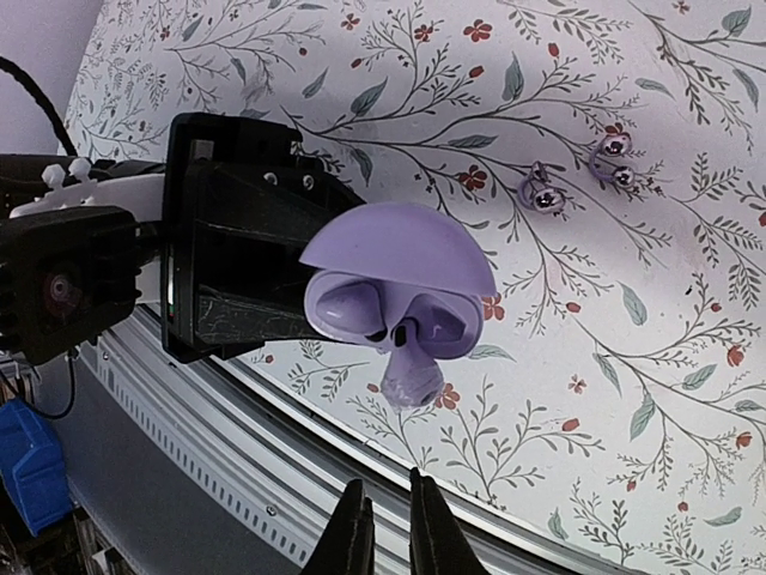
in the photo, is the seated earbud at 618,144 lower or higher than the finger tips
higher

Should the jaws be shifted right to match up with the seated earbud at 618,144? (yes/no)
yes

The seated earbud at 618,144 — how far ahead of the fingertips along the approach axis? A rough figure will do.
13 centimetres

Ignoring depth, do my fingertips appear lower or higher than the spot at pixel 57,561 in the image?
higher

